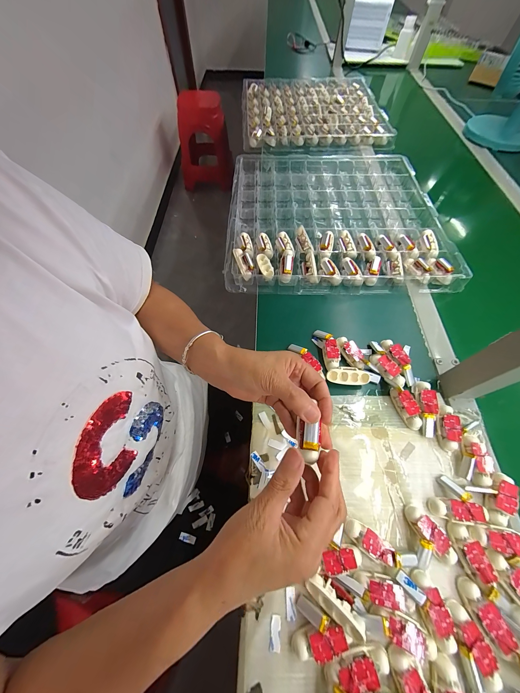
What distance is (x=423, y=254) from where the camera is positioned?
1.659 feet

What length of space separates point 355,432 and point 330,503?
174mm

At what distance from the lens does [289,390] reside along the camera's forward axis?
0.773 feet

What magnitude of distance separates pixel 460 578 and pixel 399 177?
2.641 ft

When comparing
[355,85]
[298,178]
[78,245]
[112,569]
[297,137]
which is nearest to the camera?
[78,245]

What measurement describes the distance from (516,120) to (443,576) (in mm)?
1265

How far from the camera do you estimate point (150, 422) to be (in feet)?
0.928

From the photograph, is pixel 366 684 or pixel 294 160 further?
pixel 294 160

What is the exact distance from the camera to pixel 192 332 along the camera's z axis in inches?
12.56

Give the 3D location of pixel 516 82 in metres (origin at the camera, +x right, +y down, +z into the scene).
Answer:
(0.730, -0.751, 0.692)

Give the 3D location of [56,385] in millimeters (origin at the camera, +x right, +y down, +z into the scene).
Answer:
(-160, 31, 191)

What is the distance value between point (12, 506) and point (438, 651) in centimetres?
41.8

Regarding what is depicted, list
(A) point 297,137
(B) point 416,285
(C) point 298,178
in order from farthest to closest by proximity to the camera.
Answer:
(A) point 297,137
(C) point 298,178
(B) point 416,285

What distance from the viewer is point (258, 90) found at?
923 millimetres

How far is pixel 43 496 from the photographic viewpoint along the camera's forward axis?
180 millimetres

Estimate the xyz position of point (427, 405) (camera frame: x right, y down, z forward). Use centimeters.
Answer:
(24.6, 8.7, 35.7)

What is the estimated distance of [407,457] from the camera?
0.343 meters

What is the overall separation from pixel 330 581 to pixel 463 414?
295mm

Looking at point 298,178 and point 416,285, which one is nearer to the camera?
point 416,285

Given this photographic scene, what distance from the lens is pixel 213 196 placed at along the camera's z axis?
5.981 ft

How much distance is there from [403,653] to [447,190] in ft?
4.905

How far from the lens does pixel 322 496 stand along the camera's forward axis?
209 mm

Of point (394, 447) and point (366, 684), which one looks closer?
point (366, 684)
